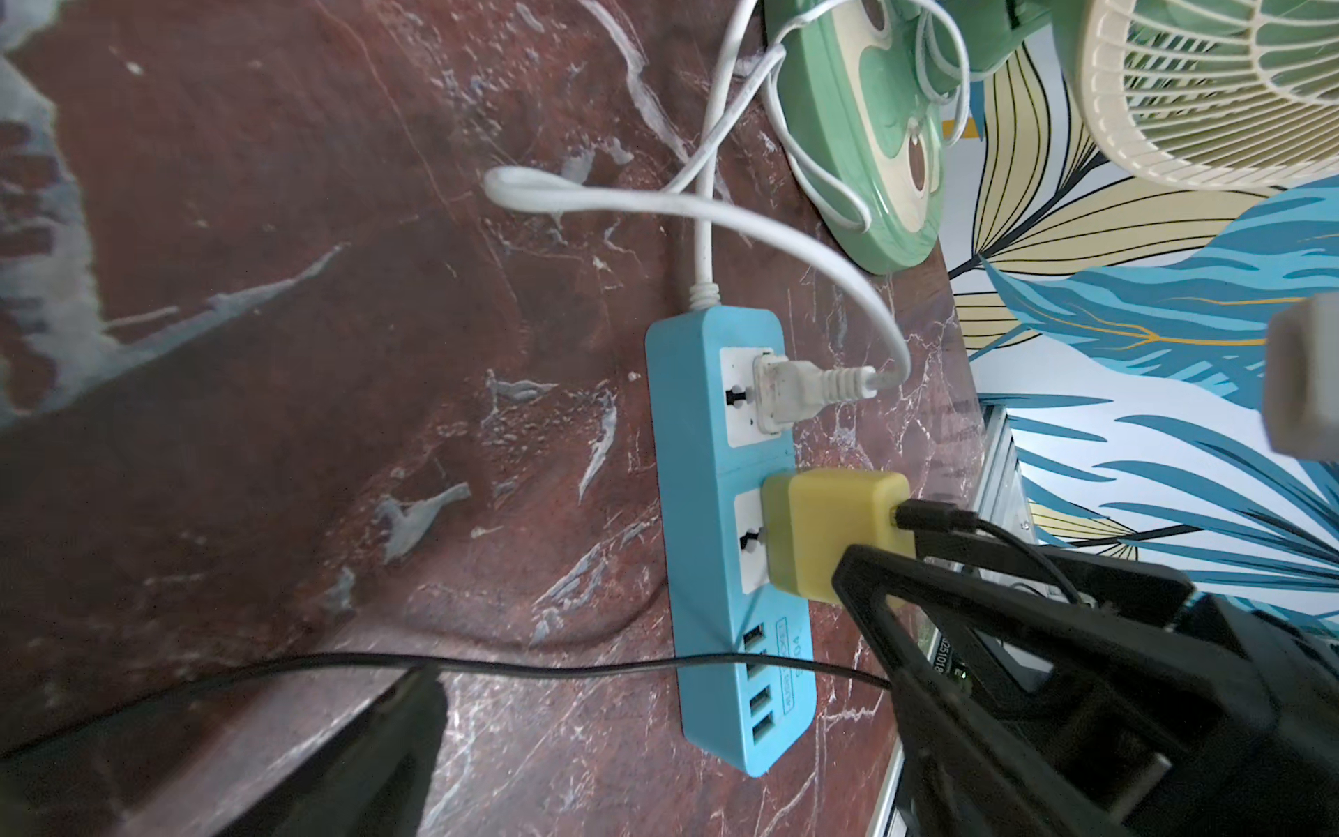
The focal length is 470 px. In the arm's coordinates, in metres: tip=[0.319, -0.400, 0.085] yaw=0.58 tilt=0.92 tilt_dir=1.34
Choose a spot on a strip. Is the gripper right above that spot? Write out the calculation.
Strip: at (717, 522)
Going straight down, the gripper lands at: (519, 613)
Offset right in the picture ≈ 0.056 m
Offset up in the picture ≈ 0.023 m
Picture right, in the arm's axes = (cos(yaw), sin(yaw)) = (cos(0.58), sin(0.58)) = (0.836, 0.548)
Picture up, in the arm's axes = (-sin(yaw), cos(yaw)) = (-0.548, 0.836)
Move = offset right · picture right + offset up · picture up = 0.056 · (0.836, 0.548) + 0.023 · (-0.548, 0.836) = (0.034, 0.050) m
New position = tip + move = (0.319, -0.400) + (0.034, 0.050) = (0.353, -0.350) m
Length of the move = √(0.034² + 0.050²) = 0.060 m
Lined up (within 0.02 m)? 0.060 ≥ 0.02, so no
